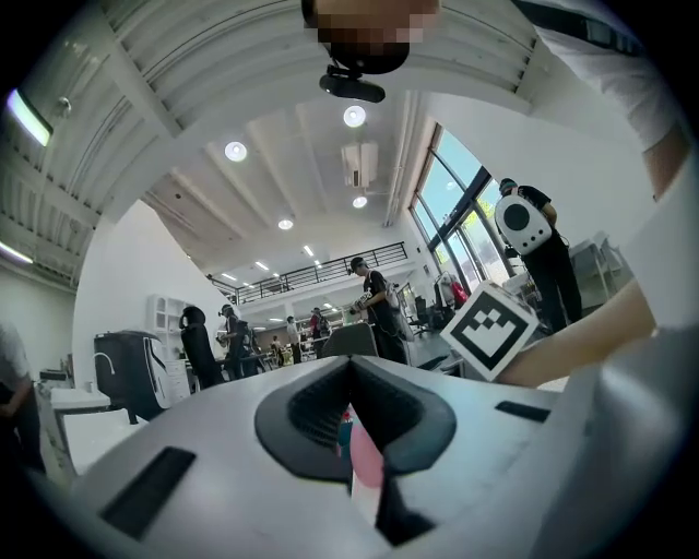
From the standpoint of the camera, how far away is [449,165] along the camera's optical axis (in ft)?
9.936

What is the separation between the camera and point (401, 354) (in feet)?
5.825

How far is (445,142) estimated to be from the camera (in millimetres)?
2823

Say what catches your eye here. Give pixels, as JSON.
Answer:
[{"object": "bottle", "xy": [365, 470]}]

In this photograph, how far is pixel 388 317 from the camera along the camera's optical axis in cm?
187.6

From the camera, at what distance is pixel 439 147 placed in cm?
307.1

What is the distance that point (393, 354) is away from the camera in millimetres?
1825

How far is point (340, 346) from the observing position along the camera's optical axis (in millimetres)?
1139

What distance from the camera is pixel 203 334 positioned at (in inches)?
35.94

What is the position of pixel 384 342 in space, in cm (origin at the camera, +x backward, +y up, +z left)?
(-188.0, -78.5, -43.4)
